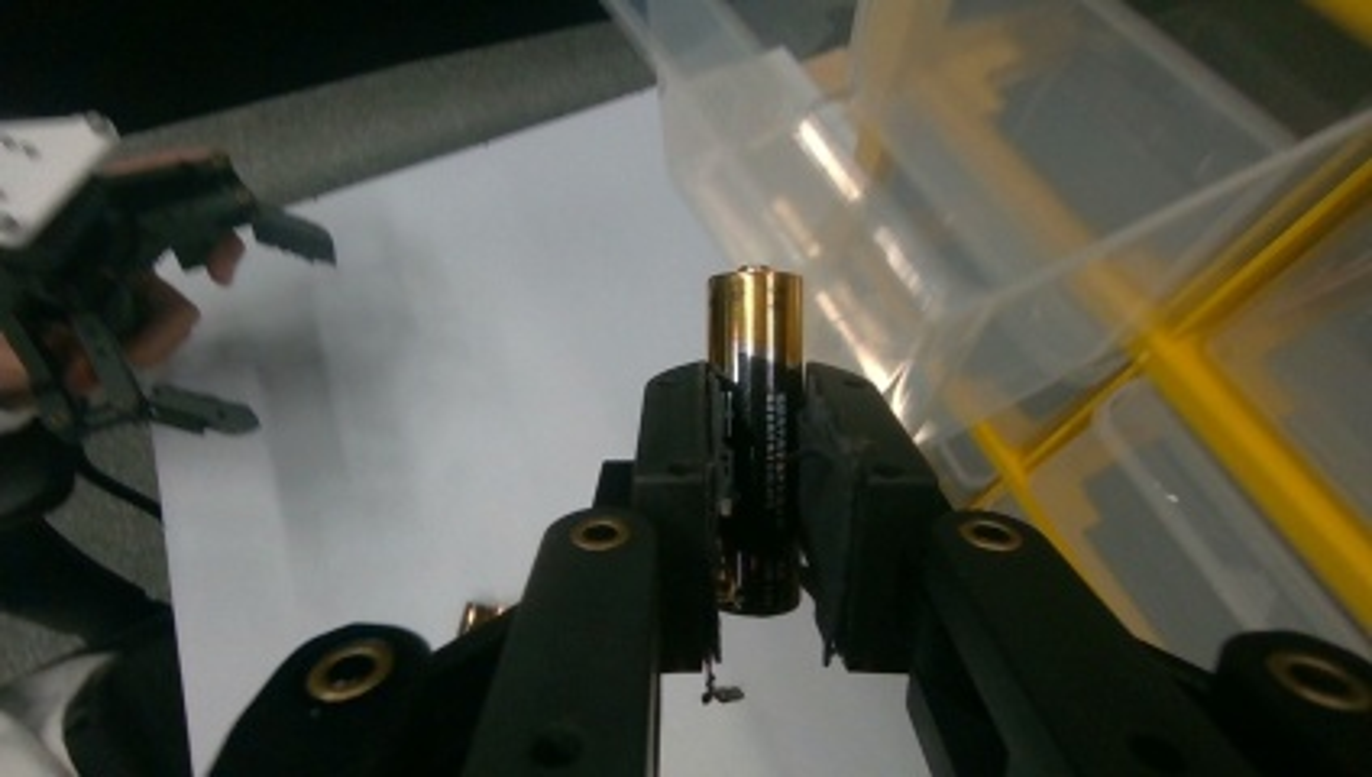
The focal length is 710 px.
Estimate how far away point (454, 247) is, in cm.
47.5
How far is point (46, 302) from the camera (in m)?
0.293
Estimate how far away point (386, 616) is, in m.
0.366
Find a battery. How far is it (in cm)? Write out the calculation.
Position in the image: (755, 296)
Endpoints: (755, 267), (755, 613)
Apparent size = 613 - 267 = 346 px
Real size ≈ 4.8 cm
Distance = focal length · real size / apparent size = 710 · 4.8 / 346 = 9.8 cm
